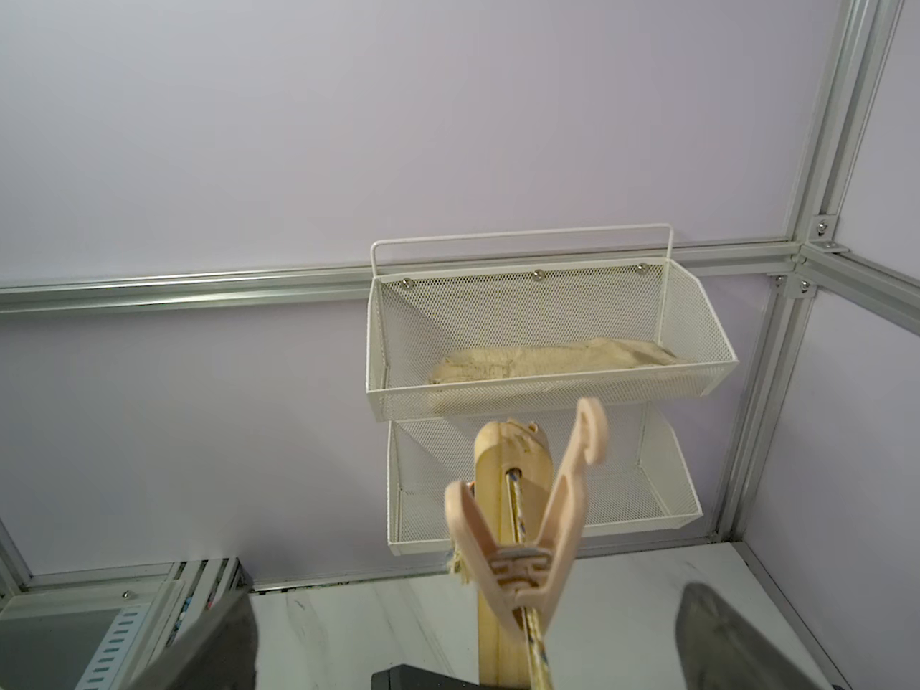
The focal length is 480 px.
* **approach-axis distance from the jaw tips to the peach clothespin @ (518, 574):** 0.026 metres
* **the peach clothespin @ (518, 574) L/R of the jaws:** right
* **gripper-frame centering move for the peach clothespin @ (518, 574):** right 0.015 metres and down 0.022 metres
